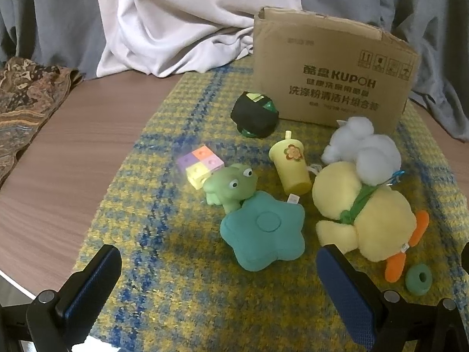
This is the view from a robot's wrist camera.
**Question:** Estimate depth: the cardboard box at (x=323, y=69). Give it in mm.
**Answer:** Depth: 270 mm.

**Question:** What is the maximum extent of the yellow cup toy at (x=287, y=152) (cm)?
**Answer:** That's around 6.4 cm.

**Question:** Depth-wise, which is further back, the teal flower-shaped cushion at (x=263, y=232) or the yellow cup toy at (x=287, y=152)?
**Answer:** the yellow cup toy

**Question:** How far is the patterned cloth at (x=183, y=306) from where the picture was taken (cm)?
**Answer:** 18.5 cm, roughly.

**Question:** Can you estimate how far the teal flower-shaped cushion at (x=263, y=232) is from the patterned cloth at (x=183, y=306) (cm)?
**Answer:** roughly 9.6 cm

